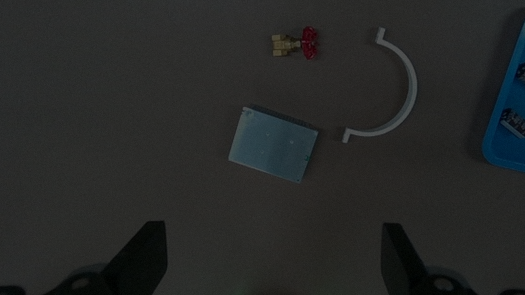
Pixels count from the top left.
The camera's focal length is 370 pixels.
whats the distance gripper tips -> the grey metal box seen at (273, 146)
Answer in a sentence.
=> The gap between the jaw tips and the grey metal box seen at (273, 146) is about 0.45 m.
